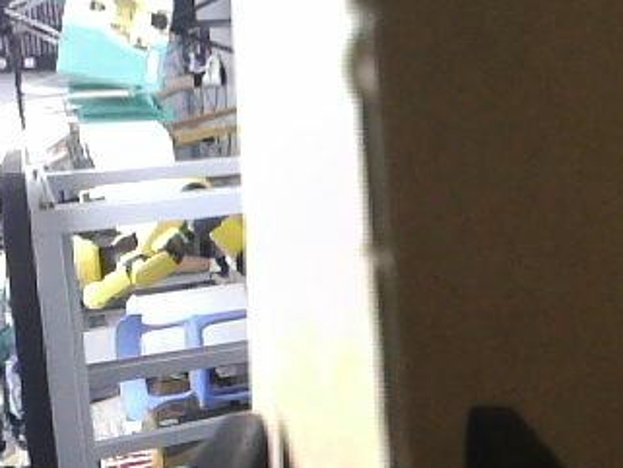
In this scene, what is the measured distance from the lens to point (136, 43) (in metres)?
2.71

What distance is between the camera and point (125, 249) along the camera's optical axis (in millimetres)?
2967

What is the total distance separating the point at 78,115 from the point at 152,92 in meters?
0.28

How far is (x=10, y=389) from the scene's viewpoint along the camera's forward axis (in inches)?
67.24

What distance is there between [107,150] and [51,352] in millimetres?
1675

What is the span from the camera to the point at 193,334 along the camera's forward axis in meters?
3.56

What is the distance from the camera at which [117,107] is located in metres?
2.94

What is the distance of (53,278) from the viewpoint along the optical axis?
1.57 metres

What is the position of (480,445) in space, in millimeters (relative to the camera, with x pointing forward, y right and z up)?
(105, 19, -23)

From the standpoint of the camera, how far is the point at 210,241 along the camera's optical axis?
3052mm

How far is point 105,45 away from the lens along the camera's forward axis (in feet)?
8.86

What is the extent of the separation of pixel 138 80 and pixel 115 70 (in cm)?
6.8

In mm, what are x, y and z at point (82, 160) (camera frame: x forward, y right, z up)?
(3112, -729, 236)

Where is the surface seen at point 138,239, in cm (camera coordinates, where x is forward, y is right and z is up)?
(297.3, -52.7, -1.8)

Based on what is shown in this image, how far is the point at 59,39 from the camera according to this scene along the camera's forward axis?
2789 millimetres
